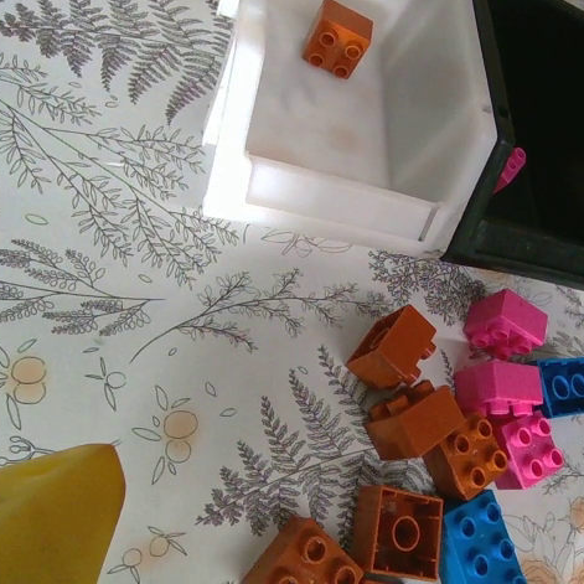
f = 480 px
To give the orange-brown brick at 468,460 more sideways clearance from the blocky orange-brown lego at 341,32, which way should the orange-brown brick at 468,460 be slid in the image, right or left?
1) left
2) right
2) right
If the picture were flipped upside down, would the blocky orange-brown lego at 341,32 be above the orange-brown brick at 468,460?
1) yes
2) no
2) no
Sweeping upward from the bottom border of the picture, would the orange-brown brick at 468,460 be reached after the blocky orange-brown lego at 341,32?
1) no
2) yes
1) no
To swap the places of the blue brick at 569,380 and the blocky orange-brown lego at 341,32, which way in the image must the blue brick at 569,380 move, left or right?
1) left
2) right
1) left
Should someone who says the blue brick at 569,380 appears left of the gripper in the wrist camera view be corrected?
1) no
2) yes
2) yes
